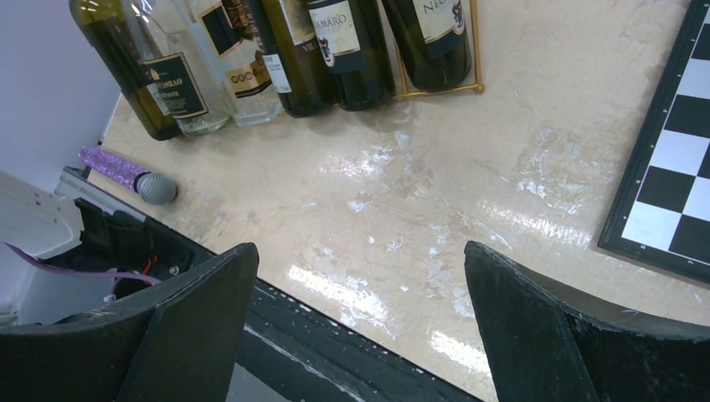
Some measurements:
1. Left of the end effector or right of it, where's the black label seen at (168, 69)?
It's left for the black label seen at (168, 69).
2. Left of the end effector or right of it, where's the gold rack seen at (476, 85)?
It's right for the gold rack.
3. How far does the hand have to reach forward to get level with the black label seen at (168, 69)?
Approx. 35.8 centimetres.
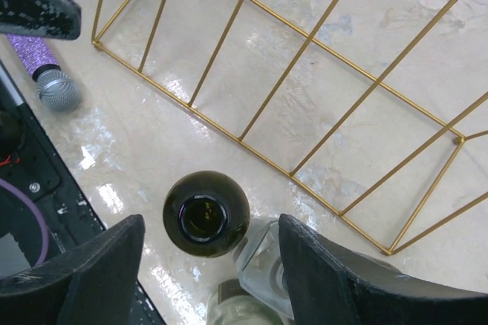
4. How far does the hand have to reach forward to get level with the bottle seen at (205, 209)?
Approx. 2.0 centimetres.
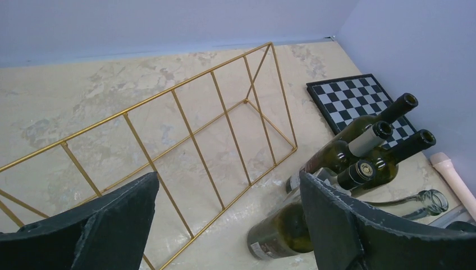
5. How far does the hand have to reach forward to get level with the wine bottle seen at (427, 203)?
Approx. 5.6 centimetres.
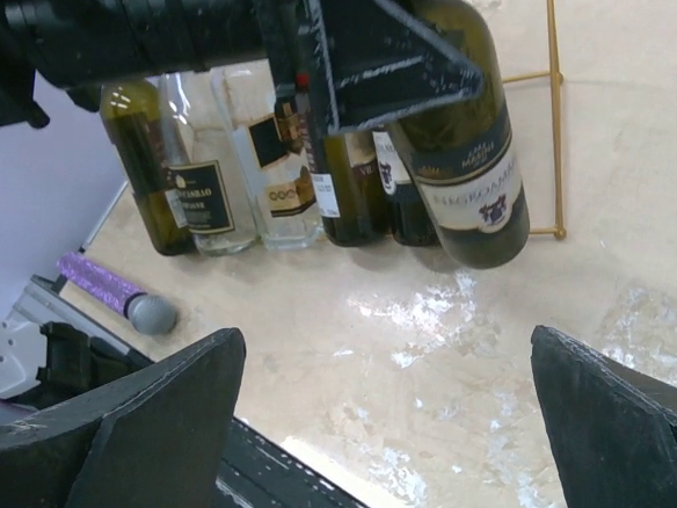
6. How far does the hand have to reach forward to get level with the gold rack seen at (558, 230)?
Approx. 29.4 centimetres.
